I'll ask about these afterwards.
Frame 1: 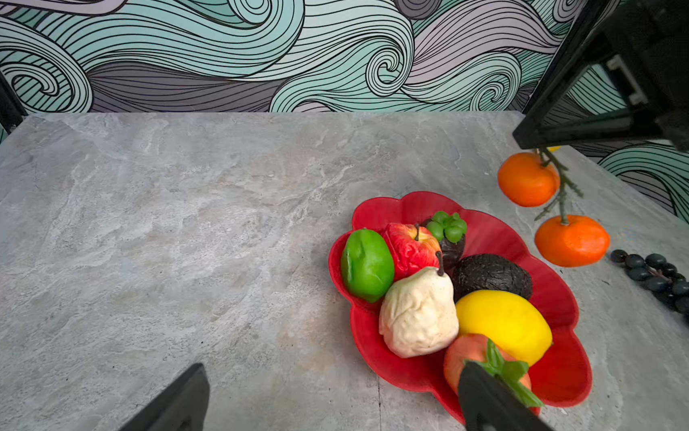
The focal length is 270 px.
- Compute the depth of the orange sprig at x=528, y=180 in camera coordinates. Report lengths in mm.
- 212 millimetres
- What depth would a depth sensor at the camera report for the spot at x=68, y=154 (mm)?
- 399 millimetres
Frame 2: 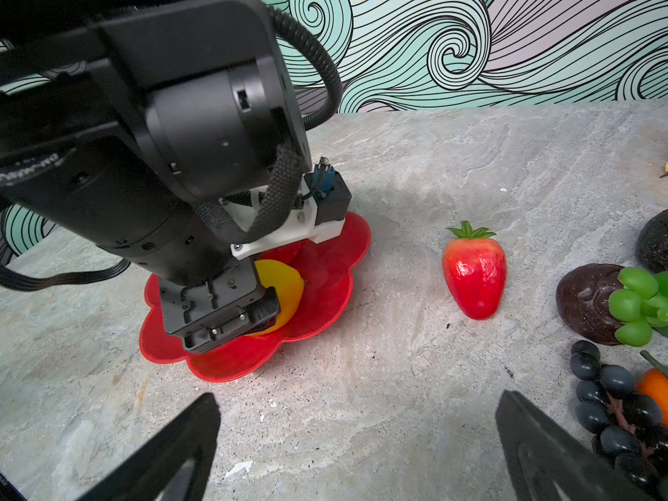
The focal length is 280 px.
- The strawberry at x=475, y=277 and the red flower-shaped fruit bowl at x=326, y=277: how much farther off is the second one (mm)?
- 91 millimetres
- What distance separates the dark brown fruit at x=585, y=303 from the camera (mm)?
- 198 millimetres
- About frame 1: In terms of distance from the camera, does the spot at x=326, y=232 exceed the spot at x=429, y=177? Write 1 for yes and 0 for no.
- 0
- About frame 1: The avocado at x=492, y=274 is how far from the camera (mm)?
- 293 millimetres
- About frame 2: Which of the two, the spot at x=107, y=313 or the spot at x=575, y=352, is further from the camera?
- The spot at x=107, y=313
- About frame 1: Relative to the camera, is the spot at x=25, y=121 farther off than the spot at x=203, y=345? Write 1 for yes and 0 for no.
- 1
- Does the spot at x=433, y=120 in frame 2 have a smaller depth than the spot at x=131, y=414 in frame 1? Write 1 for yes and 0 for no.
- 0
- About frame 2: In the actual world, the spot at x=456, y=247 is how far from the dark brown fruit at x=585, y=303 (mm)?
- 105 millimetres
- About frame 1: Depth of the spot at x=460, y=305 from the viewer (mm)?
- 270 millimetres
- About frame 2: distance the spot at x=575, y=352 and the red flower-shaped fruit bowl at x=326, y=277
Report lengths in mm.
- 240 millimetres
